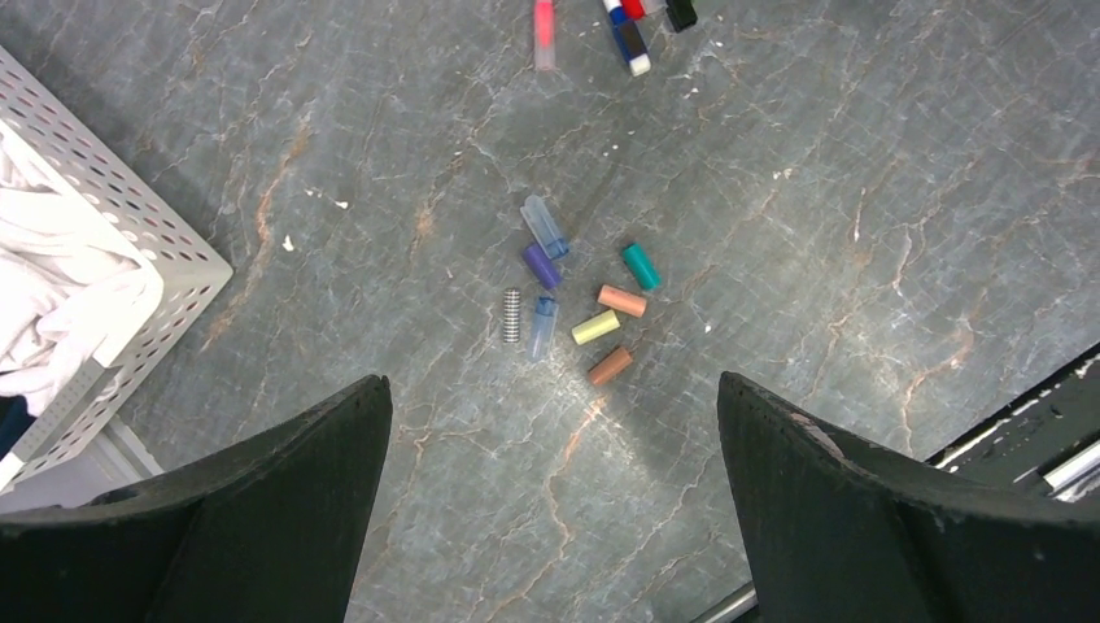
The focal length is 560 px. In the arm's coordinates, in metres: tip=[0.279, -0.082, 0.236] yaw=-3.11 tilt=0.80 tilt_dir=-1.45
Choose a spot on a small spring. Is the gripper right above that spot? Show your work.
Small spring: at (514, 291)
Spot straight below the gripper: (584, 313)
Error right in the picture ≈ -0.047 m
Error up in the picture ≈ 0.014 m
Picture right, in the arm's axes = (cos(yaw), sin(yaw)) = (cos(-3.11), sin(-3.11)) = (-1.000, -0.032)
Picture up, in the arm's axes = (-sin(yaw), cos(yaw)) = (0.032, -1.000)
Move = error right × picture right + error up × picture up = -0.047 × (-1.000, -0.032) + 0.014 × (0.032, -1.000) = (0.047, -0.012) m
New position = tip + move = (0.279, -0.082) + (0.047, -0.012) = (0.326, -0.094) m
Length of the move = √(0.047² + (-0.012)²) = 0.049 m
Lined up (within 0.02 m)? 0.049 ≥ 0.02, so no
